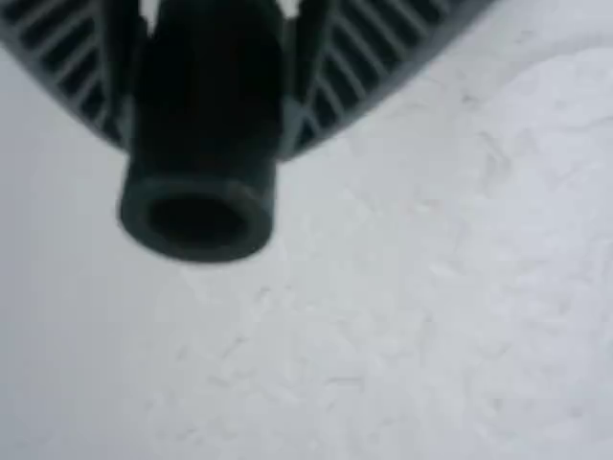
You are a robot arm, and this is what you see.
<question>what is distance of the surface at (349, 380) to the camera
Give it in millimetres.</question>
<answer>264 mm</answer>
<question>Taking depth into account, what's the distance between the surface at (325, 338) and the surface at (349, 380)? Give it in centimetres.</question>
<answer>2.9 cm</answer>
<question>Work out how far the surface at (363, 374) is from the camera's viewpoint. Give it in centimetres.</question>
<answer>26.4 cm</answer>
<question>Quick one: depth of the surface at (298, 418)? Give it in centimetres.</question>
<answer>26.7 cm</answer>
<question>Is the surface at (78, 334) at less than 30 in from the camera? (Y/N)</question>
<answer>Y</answer>
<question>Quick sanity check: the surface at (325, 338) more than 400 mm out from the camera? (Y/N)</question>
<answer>N</answer>
